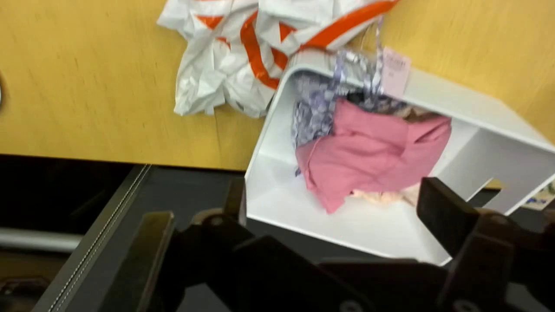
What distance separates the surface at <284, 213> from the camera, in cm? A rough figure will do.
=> Approximately 55cm
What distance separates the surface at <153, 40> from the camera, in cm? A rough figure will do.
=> Approximately 52cm
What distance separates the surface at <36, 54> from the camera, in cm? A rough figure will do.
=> Approximately 56cm
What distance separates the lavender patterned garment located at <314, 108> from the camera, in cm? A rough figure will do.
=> Approximately 51cm
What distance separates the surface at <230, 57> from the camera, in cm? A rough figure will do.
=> Approximately 46cm
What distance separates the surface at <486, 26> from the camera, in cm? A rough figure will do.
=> Approximately 46cm
